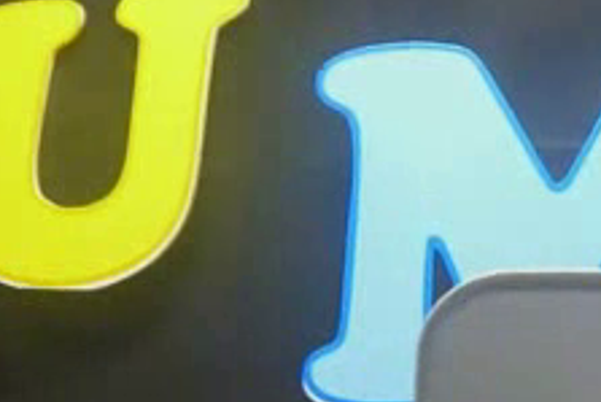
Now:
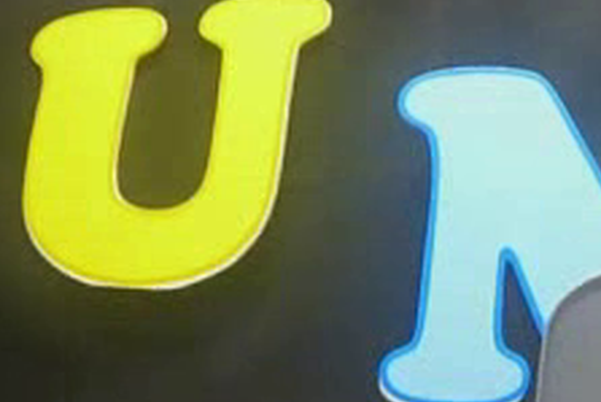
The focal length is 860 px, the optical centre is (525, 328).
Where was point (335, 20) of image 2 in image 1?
[254, 0]
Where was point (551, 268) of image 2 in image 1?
[481, 256]
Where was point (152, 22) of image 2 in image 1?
[70, 12]
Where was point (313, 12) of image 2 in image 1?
out of view
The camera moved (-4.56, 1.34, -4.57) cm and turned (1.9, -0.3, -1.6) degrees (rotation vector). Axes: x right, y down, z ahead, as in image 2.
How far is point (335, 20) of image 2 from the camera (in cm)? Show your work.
In image 1: (254, 0)
Lens distortion: too large to triangulate
Estimated depth ≈ 69.5 cm
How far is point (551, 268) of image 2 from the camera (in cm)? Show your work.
In image 1: (481, 256)
Lens distortion: too large to triangulate
Estimated depth ≈ 66.8 cm
